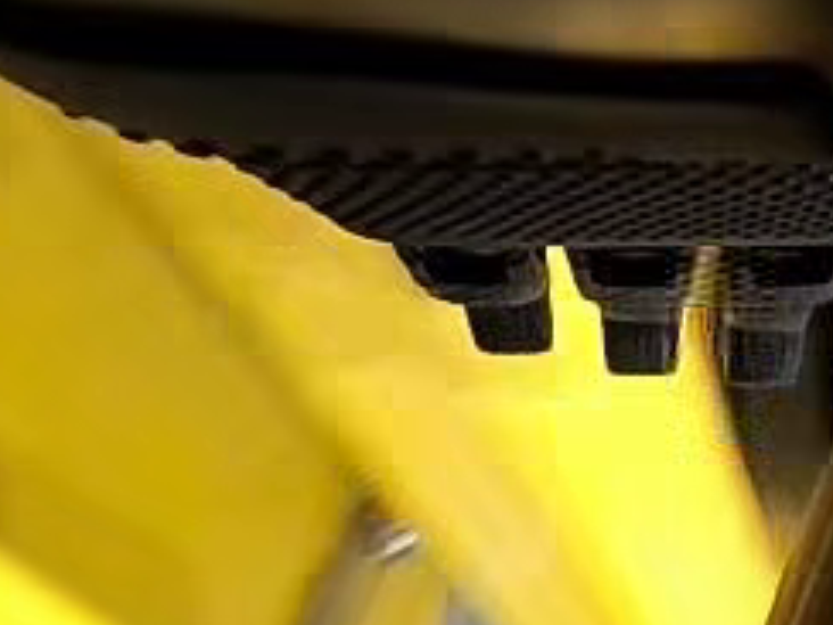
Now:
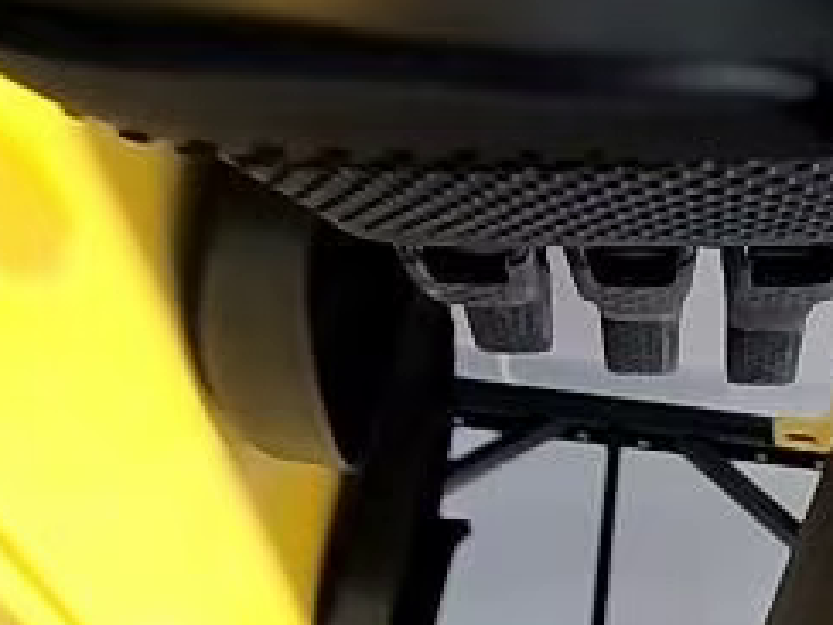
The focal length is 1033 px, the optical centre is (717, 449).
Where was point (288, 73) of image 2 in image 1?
on the gripper
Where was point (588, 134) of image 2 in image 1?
on the gripper
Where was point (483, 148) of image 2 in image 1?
on the gripper
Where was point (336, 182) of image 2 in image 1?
on the gripper
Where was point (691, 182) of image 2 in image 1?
on the gripper
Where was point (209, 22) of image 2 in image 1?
on the gripper
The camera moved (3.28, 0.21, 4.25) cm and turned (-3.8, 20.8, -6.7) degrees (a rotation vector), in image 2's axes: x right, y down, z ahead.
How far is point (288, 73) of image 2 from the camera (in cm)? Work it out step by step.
Same point in image 1: it moves with the camera, so can't triangulate
Estimated depth ≈ 6.4 cm
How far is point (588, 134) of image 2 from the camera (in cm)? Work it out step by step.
Same point in image 1: it moves with the camera, so can't triangulate
Estimated depth ≈ 6.8 cm
